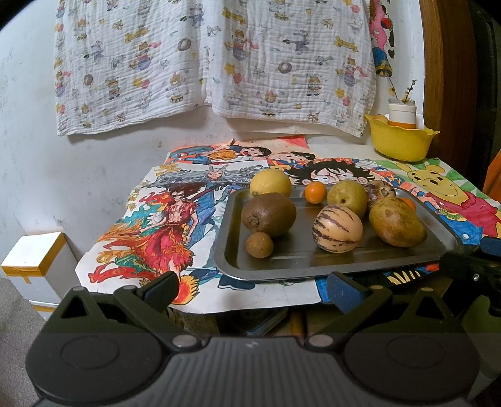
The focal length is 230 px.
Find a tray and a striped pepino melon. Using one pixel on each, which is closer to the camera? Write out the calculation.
Tray: pixel (296, 256), depth ≈ 24.3 cm
Striped pepino melon: pixel (338, 229), depth ≈ 21.2 cm
Depths: 21.2 < 24.3
Answer: striped pepino melon
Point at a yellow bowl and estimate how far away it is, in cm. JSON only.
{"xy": [402, 144], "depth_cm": 46.9}
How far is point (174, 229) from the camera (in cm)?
30.0
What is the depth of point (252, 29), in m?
0.444
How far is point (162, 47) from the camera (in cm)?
45.2
